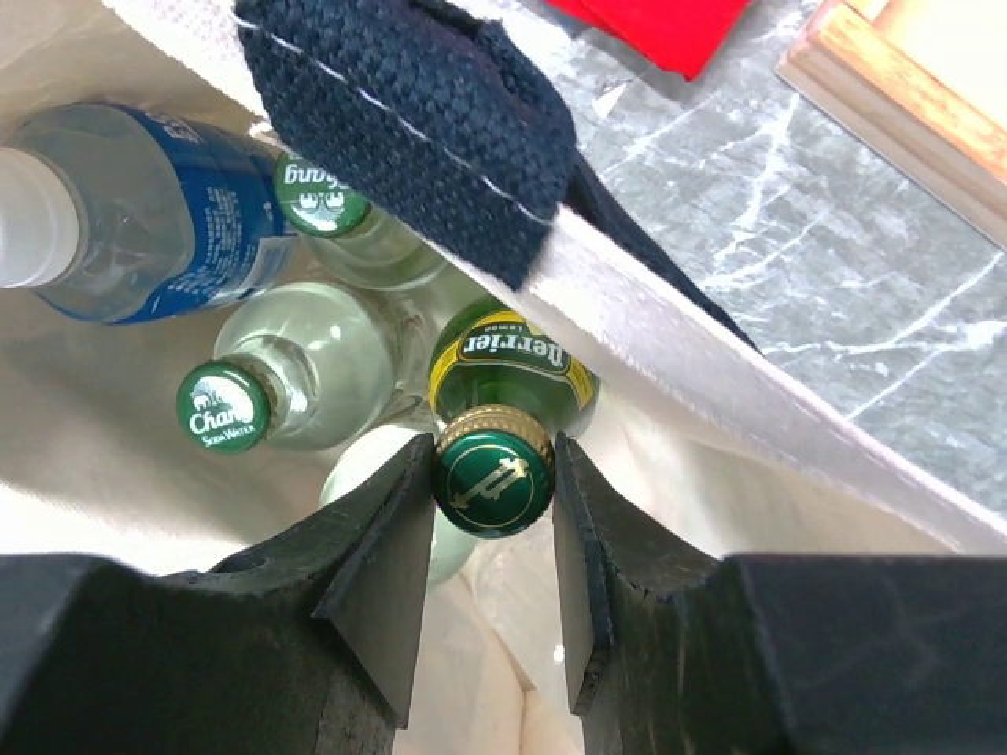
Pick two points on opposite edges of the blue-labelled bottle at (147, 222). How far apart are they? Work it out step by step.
True span ≈ 5.7 cm
Opposite edges: (147, 112), (147, 320)
Span in pixels = 320 - 112 = 208 px
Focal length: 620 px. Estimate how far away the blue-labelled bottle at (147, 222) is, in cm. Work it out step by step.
Distance from the camera = focal length * true span / span in pixels = 620 * 5.7 / 208 = 17.0 cm
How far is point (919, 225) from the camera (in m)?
0.315
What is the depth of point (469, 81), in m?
0.061
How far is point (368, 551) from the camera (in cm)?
8.1
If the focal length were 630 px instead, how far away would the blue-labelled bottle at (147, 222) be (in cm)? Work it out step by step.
Distance from the camera = focal length * true span / span in pixels = 630 * 5.7 / 208 = 17.3 cm
